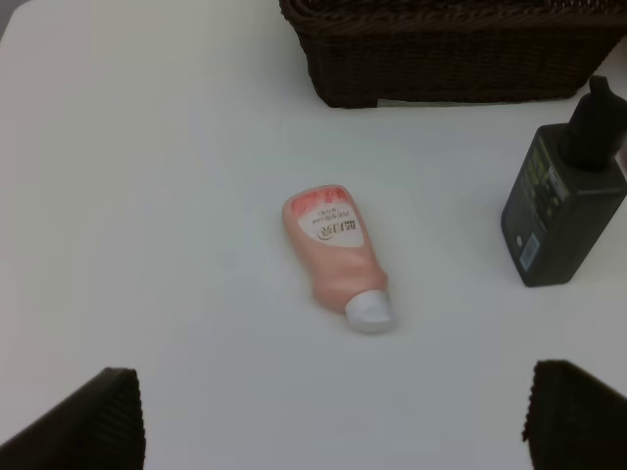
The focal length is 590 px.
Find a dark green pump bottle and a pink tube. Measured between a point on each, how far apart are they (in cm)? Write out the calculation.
Dark green pump bottle: at (564, 211), depth ≈ 35.3 cm
Pink tube: at (335, 254), depth ≈ 40.0 cm
Difference in the image plane ≈ 13.6 cm
Depth difference = 40.0 - 35.3 = 4.7 cm
Straight-line distance = sqrt(difference in the image plane^2 + depth difference^2) = sqrt(13.6^2 + 4.7^2) = 14.4 cm
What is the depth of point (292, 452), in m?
0.35
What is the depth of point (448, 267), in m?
0.43
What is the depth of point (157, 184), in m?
0.47
